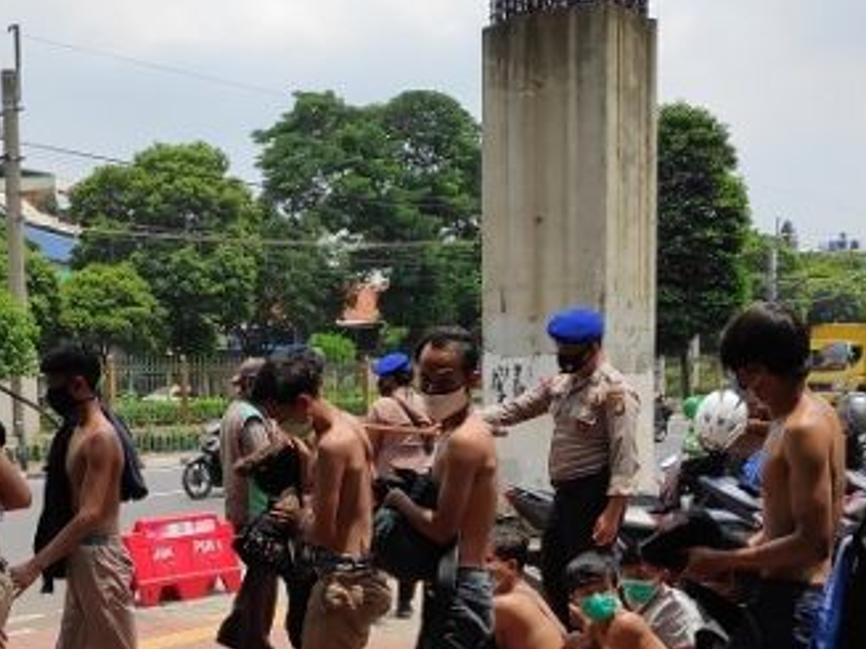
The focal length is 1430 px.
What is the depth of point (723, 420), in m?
6.922
